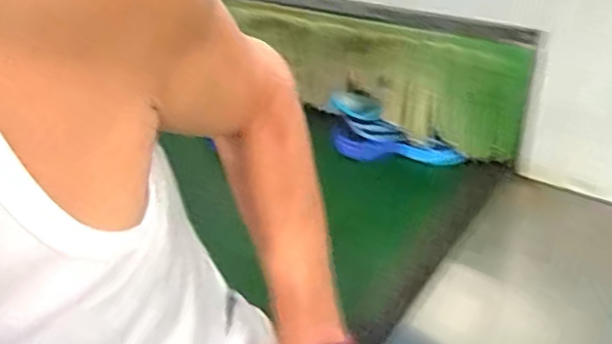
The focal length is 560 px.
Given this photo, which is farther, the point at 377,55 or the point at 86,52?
the point at 377,55

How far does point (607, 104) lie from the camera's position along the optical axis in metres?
0.828

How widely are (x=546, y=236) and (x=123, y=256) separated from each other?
0.979m

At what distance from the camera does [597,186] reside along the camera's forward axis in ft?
2.901

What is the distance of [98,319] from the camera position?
0.264 metres

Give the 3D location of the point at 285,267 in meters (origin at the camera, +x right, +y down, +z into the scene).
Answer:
(-0.015, 0.071, 0.414)

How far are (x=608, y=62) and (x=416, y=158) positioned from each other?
360 millimetres

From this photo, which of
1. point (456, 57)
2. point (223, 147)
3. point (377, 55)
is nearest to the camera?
point (223, 147)

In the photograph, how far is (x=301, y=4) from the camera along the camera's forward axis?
3.453ft

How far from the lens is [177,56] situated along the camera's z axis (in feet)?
0.852

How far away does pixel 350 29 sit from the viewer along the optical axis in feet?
3.373

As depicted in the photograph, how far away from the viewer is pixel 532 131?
912 mm

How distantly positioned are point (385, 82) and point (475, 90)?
0.546ft

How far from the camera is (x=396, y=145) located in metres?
1.039

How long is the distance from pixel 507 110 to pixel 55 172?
838 mm

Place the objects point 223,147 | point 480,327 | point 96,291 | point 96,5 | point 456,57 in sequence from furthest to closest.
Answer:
point 480,327 → point 456,57 → point 223,147 → point 96,291 → point 96,5

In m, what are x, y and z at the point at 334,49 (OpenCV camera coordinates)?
(0.055, -0.235, 1.063)

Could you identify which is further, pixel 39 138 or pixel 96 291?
pixel 96 291

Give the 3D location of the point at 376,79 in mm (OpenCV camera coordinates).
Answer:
(132, -174, 1039)

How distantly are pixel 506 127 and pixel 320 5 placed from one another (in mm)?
401

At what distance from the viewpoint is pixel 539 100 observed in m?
0.884

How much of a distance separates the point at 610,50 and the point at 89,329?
0.811m

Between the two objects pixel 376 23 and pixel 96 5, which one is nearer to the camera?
pixel 96 5
